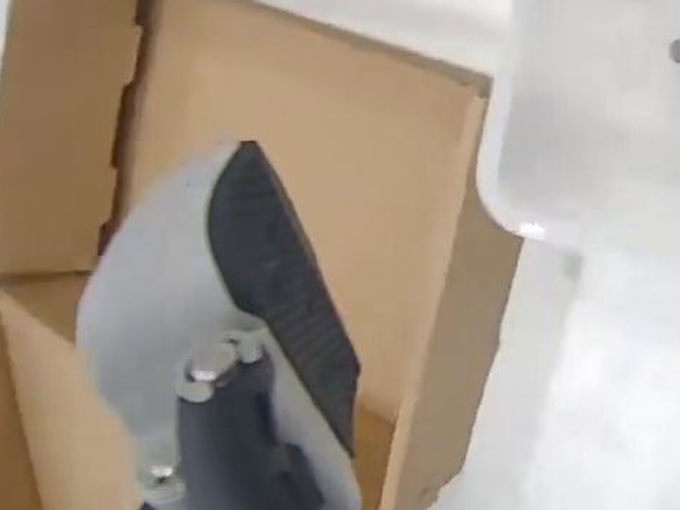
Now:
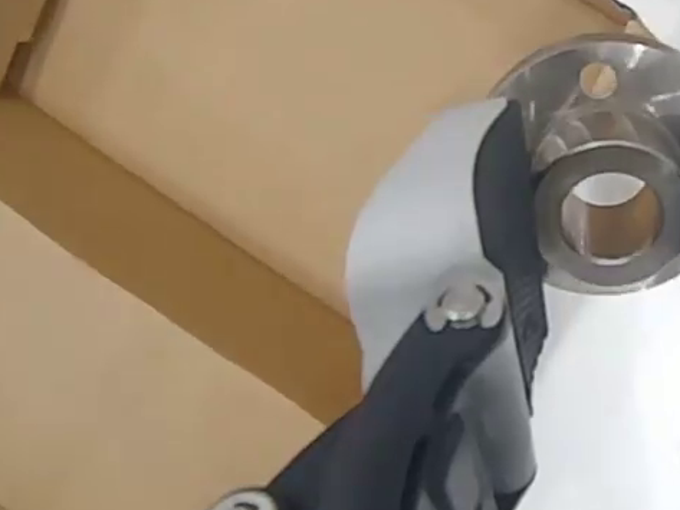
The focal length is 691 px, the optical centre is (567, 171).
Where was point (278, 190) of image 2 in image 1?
hidden
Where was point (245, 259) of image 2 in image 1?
hidden
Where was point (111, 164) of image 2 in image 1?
hidden
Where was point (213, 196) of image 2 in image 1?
hidden
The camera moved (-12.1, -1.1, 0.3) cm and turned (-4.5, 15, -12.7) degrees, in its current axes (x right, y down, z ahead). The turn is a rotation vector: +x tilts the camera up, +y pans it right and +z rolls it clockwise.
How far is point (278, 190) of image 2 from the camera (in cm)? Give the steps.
Match in image 1: hidden, so can't triangulate
Depth by eye ≈ 34.3 cm
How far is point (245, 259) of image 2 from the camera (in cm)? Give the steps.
Match in image 1: hidden, so can't triangulate
Depth by eye ≈ 33.8 cm
